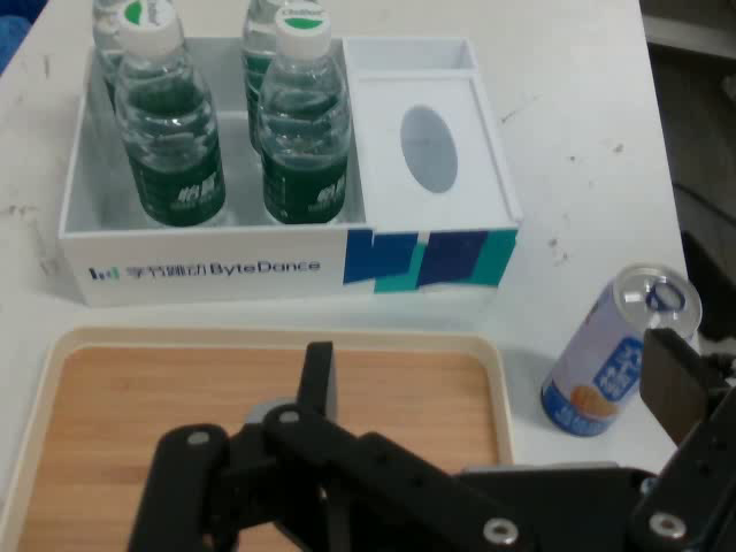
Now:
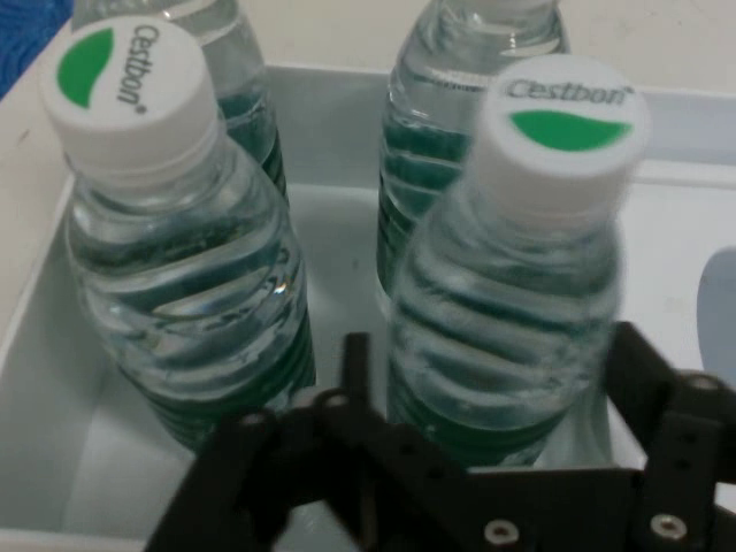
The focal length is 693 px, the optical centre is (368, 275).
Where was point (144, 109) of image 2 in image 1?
[158, 24]
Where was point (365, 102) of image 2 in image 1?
[234, 54]
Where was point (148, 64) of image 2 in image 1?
[156, 10]
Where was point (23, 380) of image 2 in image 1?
[80, 189]
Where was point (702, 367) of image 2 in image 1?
[404, 151]
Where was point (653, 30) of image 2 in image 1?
[405, 13]
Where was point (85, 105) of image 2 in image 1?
[137, 23]
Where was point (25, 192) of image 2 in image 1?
[30, 130]
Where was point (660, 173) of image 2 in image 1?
[386, 73]
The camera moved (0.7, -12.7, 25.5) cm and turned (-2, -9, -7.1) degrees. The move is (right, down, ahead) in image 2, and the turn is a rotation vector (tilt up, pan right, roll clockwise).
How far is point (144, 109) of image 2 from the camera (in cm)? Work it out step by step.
In image 1: (158, 24)
Lens distortion: small
Corrected for the turn = (158, 24) rotated by (2, 9, 7.1) degrees = (303, -13)
Parallax in x = 303 - 144 = 159 px
Pixels from centre = 303 - 368 = -65 px
Depth = (focal length · move right - pixels from centre · move ahead) / parallax = (693 · 0.7 - (-65) · 25.5) / 159 = (485.1 - (-1657.5)) / 159 = 2142.6 / 159 = 13.5 cm
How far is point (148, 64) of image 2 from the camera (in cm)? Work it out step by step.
In image 1: (156, 10)
Lens distortion: small
Corrected for the turn = (156, 10) rotated by (2, 9, 7.1) degrees = (303, -27)
Parallax in x = 303 - 148 = 155 px
Pixels from centre = 303 - 368 = -65 px
Depth = (focal length · move right - pixels from centre · move ahead) / parallax = (693 · 0.7 - (-65) · 25.5) / 155 = (485.1 - (-1657.5)) / 155 = 2142.6 / 155 = 13.8 cm
